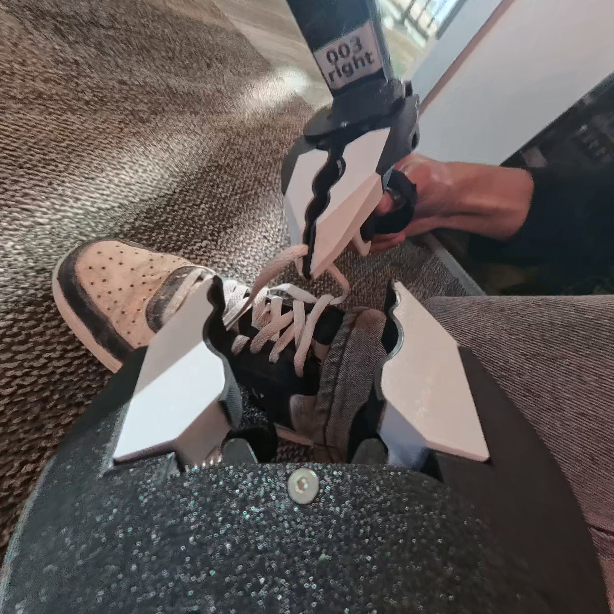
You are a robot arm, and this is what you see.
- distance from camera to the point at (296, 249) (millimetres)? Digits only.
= 132
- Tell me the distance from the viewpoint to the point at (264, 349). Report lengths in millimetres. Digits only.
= 177
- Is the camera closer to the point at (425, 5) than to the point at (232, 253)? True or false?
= False
